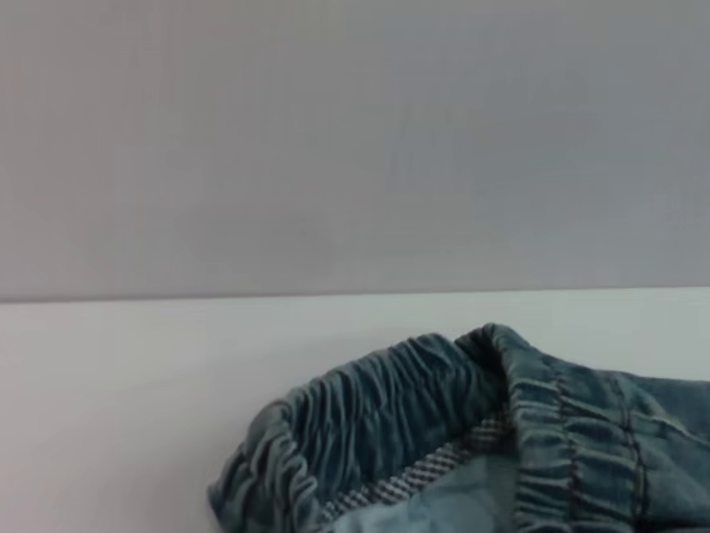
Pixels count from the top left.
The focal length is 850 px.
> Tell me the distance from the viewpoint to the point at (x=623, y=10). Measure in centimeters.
31.9
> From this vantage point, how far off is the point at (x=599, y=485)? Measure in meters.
0.265
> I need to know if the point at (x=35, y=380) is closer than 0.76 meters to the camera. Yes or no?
yes
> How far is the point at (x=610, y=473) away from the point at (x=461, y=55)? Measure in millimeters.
158
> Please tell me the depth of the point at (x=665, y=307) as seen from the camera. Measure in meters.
0.421
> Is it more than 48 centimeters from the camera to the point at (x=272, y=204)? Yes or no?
no
